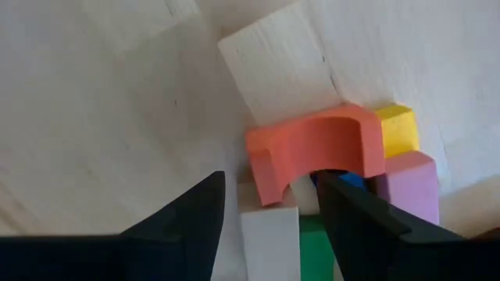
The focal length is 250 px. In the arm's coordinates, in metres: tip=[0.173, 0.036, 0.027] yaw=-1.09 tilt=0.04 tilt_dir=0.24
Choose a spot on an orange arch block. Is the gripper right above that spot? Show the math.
Orange arch block: at (313, 148)
Going straight down, the gripper lands at: (272, 172)
Gap right in the picture ≈ 0.022 m
Gap up in the picture ≈ 0.006 m
Picture right, in the arm's axes = (cos(yaw), sin(yaw)) = (cos(-1.09), sin(-1.09)) = (0.462, -0.887)
Picture up, in the arm's axes = (-sin(yaw), cos(yaw)) = (0.887, 0.462)
Move = gap right × picture right + gap up × picture up = 0.022 × (0.462, -0.887) + 0.006 × (0.887, 0.462) = (0.015, -0.017) m
Goal = tip + move = (0.173, 0.036) + (0.015, -0.017) = (0.188, 0.019) m
Distance to move = √(0.015² + (-0.017)²) = 0.023 m
Lined up (within 0.02 m)? 0.023 ≥ 0.02, so no
